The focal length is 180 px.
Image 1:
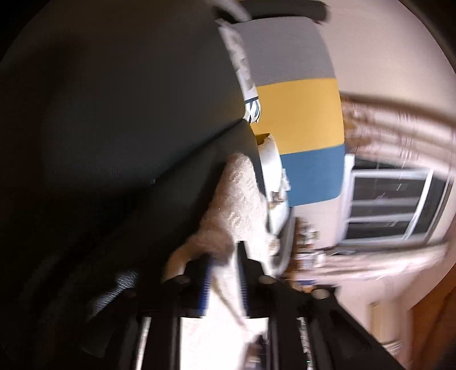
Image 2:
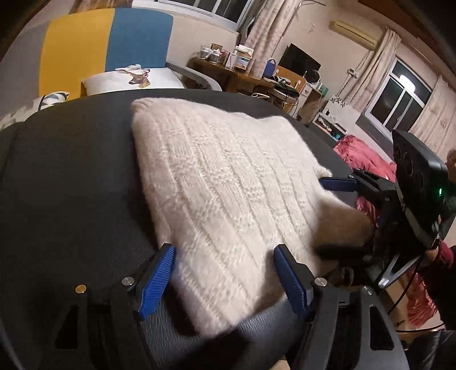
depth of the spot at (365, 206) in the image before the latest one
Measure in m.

1.23

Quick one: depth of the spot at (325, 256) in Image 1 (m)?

1.51

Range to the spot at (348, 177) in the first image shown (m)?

1.14

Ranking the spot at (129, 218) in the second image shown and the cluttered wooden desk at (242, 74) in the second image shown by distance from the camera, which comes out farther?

cluttered wooden desk at (242, 74) in the second image shown

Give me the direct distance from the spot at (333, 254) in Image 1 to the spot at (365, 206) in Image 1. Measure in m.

0.58

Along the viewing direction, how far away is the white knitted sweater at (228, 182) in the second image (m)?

0.13

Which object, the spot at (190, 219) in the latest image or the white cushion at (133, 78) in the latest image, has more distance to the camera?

white cushion at (133, 78) in the latest image

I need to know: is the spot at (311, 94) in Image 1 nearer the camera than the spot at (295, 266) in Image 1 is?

Yes.

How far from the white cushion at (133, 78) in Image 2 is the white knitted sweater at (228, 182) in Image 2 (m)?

0.83

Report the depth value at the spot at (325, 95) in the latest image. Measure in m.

2.16

